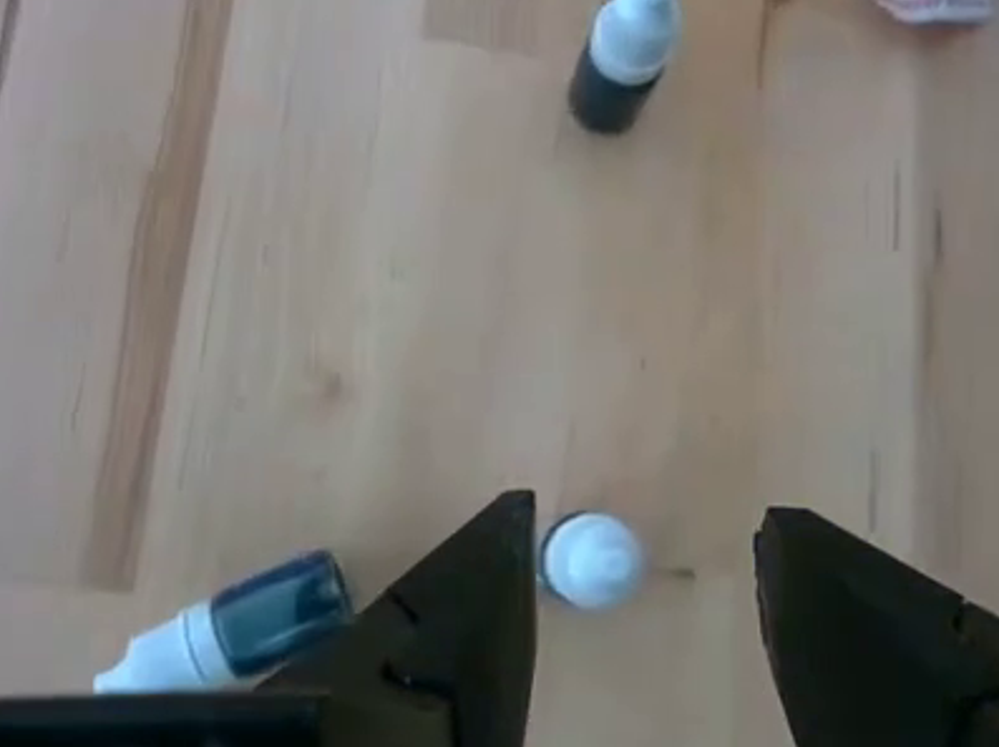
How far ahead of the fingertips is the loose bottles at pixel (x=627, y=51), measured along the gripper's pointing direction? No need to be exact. 9 centimetres.
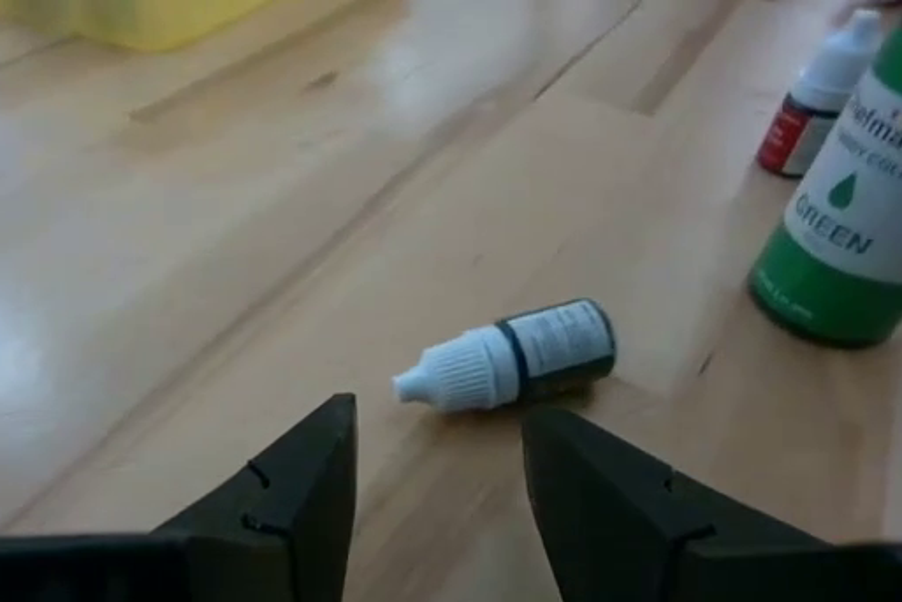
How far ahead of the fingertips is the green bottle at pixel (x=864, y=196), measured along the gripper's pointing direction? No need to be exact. 2 centimetres.
